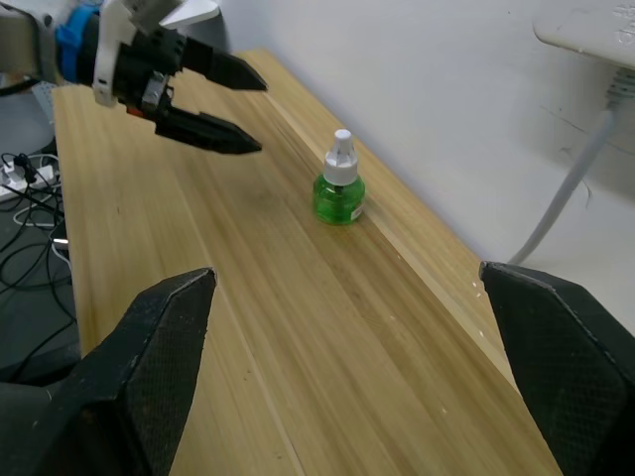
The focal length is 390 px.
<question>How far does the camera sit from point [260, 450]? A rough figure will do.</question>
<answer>24 cm</answer>
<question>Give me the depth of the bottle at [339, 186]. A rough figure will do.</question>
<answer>33 cm</answer>
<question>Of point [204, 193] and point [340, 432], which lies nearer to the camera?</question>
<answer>point [340, 432]</answer>
